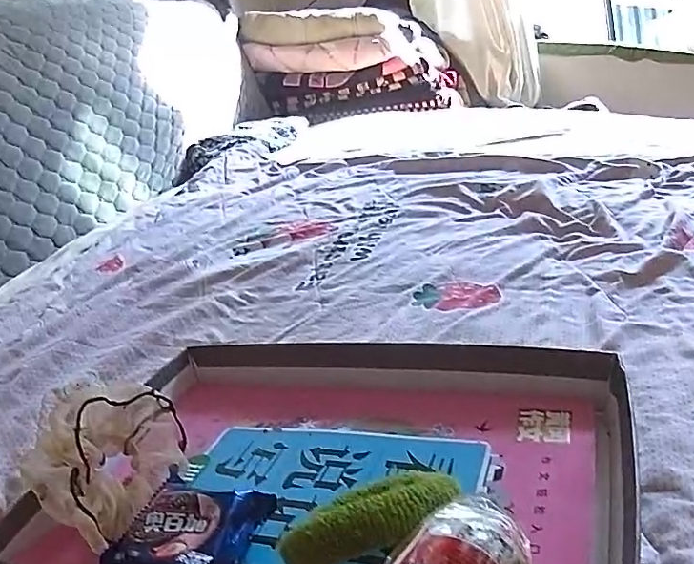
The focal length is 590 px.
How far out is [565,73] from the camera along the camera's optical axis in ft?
8.289

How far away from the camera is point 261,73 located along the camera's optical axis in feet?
6.357

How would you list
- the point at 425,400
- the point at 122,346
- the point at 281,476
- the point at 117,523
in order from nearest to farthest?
1. the point at 117,523
2. the point at 281,476
3. the point at 425,400
4. the point at 122,346

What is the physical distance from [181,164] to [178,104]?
7.30 inches

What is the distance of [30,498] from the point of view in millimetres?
277

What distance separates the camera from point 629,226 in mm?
611

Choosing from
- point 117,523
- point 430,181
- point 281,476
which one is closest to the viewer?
point 117,523

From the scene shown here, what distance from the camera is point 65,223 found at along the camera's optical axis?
1033 mm

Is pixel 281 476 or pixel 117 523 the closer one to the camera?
pixel 117 523

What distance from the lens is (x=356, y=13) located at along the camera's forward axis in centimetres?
184.8

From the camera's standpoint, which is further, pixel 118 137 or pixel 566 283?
pixel 118 137

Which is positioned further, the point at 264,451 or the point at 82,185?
the point at 82,185

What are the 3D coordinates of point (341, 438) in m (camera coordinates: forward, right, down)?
(0.328, -0.003, 0.089)

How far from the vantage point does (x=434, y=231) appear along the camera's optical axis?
0.649 meters

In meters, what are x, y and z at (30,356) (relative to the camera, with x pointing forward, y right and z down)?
(0.524, -0.315, 0.058)

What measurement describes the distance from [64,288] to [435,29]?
7.288ft

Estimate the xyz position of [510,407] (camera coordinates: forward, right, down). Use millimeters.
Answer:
(330, 97, 69)

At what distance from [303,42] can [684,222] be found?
1564 mm

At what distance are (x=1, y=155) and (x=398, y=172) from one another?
2.263ft

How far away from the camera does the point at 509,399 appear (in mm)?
337

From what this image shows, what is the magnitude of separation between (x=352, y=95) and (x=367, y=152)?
2.951 feet

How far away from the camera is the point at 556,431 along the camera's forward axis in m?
0.300

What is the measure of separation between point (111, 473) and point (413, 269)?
1.160 ft
